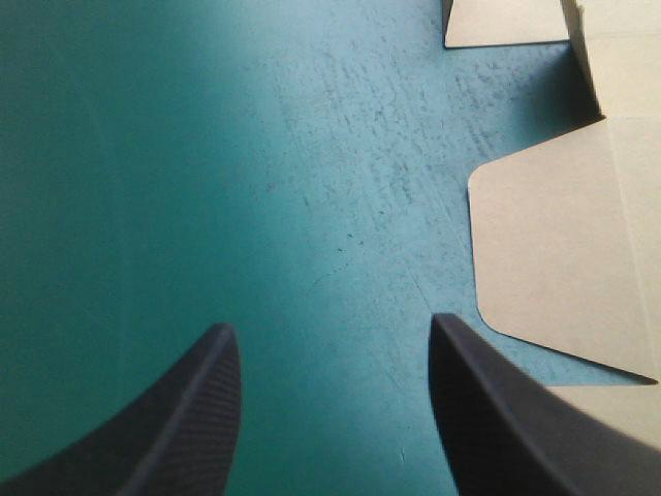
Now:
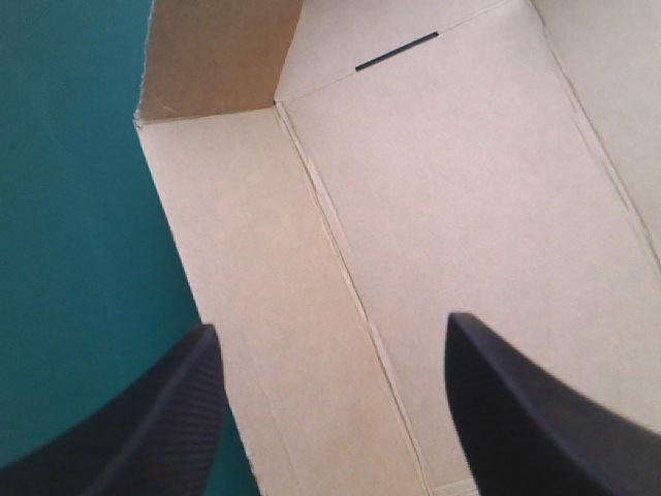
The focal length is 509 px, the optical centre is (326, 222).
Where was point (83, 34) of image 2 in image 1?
[152, 92]
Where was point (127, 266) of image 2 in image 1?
[146, 276]
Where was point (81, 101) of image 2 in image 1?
[137, 140]
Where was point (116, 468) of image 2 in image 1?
on the gripper
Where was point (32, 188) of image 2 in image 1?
[76, 204]
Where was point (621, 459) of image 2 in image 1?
on the gripper
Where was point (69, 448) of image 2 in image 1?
on the gripper
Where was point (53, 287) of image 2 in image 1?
[70, 291]
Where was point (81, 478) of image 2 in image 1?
on the gripper
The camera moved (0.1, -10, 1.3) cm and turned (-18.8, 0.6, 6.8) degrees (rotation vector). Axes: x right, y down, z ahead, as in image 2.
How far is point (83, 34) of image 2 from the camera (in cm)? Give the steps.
In image 1: (152, 92)
Lens distortion: small
Corrected for the turn = (152, 92) rotated by (18.8, -0.6, -6.8) degrees = (92, -83)
Disparity in y = -83 − 34 = -117 px
Pixels from centre = -83 − 222 = -305 px
Depth = (focal length × move down − pixels from centre × move ahead) ÷ disparity = (509 × (-10) − (-305) × 1.3) ÷ (-117) = (-5090 − (-396.5)) ÷ (-117) = -4693.5 ÷ (-117) = 40.1 cm
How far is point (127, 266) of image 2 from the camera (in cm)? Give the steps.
In image 1: (146, 276)
Lens distortion: small
Corrected for the turn = (146, 276) rotated by (18.8, -0.6, -6.8) degrees = (135, 129)
Disparity in y = 129 − 266 = -137 px
Pixels from centre = 129 − 222 = -93 px
Depth = (focal length × move down − pixels from centre × move ahead) ÷ disparity = (509 × (-10) − (-93) × 1.3) ÷ (-137) = (-5090 − (-120.9)) ÷ (-137) = -4969.1 ÷ (-137) = 36.3 cm
